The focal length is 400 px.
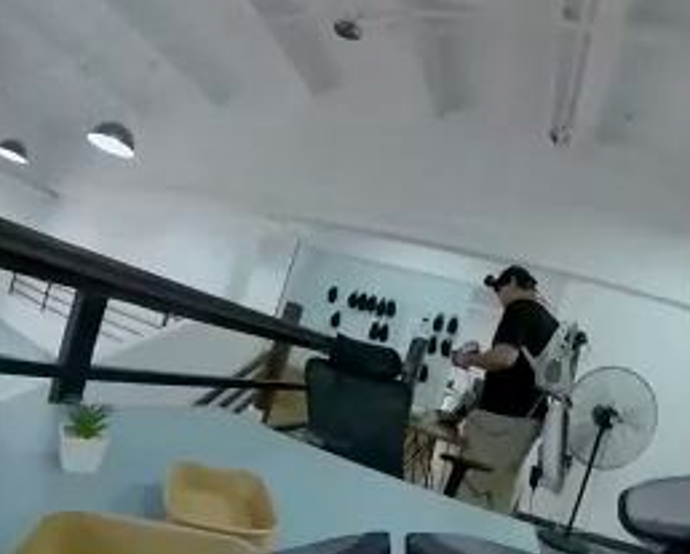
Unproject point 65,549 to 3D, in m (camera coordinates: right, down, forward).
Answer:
(-0.218, 0.196, 0.234)

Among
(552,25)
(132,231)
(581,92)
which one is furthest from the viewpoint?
(132,231)

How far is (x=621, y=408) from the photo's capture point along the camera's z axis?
243.6 cm

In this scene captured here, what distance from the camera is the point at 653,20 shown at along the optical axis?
2005mm

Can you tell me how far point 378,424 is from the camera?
1.59 metres

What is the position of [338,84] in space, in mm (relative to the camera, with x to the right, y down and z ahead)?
(-99, -2138, 4368)

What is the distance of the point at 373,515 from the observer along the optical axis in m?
0.56

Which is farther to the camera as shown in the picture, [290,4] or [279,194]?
[279,194]

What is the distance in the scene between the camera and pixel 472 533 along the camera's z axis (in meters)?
0.57

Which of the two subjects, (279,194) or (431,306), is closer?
(279,194)

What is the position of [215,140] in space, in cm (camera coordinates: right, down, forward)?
(-161.7, -171.5, 496.3)

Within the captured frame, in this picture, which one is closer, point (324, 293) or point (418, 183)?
point (418, 183)

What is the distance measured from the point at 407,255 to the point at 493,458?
3.75 metres

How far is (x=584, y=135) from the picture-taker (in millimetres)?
3303

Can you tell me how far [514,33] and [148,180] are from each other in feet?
15.19

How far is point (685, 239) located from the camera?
2837 mm

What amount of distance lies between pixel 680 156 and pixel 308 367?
3.69 meters

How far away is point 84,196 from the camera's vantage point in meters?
5.75

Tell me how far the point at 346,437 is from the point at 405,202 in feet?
9.18

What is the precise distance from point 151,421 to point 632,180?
4.02m

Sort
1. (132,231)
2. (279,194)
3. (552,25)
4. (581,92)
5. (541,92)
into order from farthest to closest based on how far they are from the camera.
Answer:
(132,231) > (279,194) > (541,92) > (581,92) > (552,25)

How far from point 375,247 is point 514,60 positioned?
289.7 cm

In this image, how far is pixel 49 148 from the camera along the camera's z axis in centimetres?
558.5
